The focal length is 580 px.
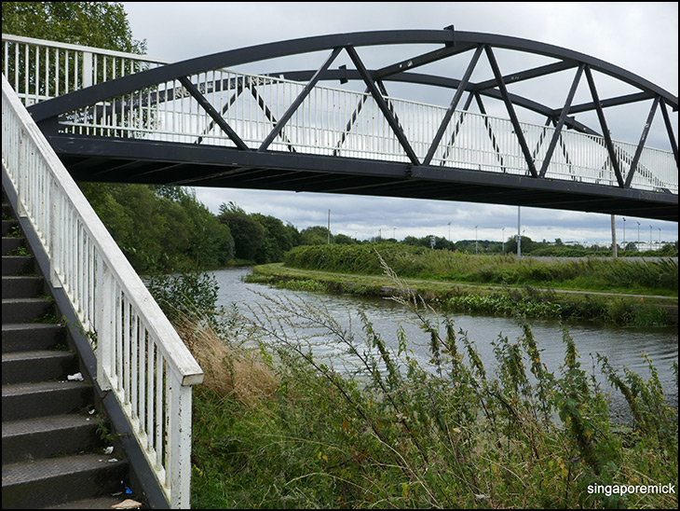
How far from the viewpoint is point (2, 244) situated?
5.79 metres

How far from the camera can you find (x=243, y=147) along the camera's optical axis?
1009cm

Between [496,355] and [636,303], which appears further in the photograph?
[636,303]

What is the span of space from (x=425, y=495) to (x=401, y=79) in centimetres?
1540

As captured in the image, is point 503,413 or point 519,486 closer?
point 519,486

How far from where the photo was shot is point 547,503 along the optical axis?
12.3 ft

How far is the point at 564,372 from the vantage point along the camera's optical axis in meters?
4.20

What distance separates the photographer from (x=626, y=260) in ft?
94.3

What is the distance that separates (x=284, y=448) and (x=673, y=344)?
14.8 metres

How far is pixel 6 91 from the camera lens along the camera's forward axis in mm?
6531

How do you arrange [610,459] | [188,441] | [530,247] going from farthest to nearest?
1. [530,247]
2. [610,459]
3. [188,441]

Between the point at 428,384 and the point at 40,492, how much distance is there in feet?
8.70

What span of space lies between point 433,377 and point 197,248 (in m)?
6.51

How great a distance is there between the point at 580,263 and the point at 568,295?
20.5 feet

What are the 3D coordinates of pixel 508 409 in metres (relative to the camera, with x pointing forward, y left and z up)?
(4.80, -1.40, -1.28)

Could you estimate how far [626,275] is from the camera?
24.7m

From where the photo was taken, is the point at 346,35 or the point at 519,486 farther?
the point at 346,35

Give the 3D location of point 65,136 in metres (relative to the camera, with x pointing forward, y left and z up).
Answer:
(8.80, 4.17, 1.81)

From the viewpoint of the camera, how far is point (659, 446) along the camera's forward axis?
5.50 metres

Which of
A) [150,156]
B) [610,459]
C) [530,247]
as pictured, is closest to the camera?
[610,459]

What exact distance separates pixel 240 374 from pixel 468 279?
23.8 metres

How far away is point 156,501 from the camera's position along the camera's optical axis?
3.41 metres

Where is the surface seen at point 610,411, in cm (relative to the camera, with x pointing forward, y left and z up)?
(893, -418, -241)
